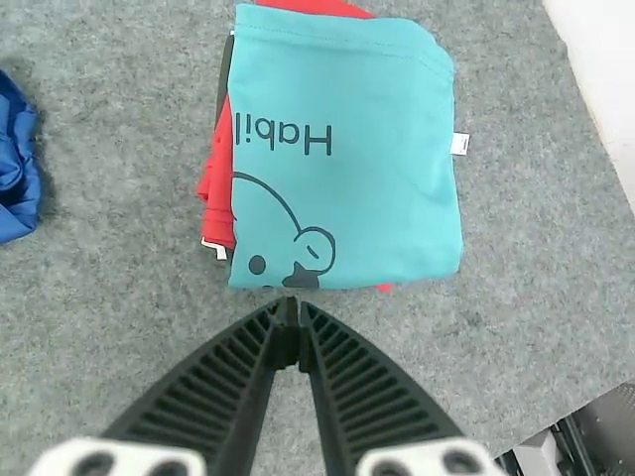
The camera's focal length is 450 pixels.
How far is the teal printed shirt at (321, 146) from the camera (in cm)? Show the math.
Actual size ~ 13.7 cm
Endpoints: (234, 147), (450, 145)
Apparent size = sqrt((450 - 234)**2 + (147 - 145)**2) = 216 px
Depth = focal length * actual size / apparent size = 450 * 13.7 / 216 = 28.5 cm
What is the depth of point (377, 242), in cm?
27.4
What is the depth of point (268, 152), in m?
0.265
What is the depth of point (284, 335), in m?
0.122
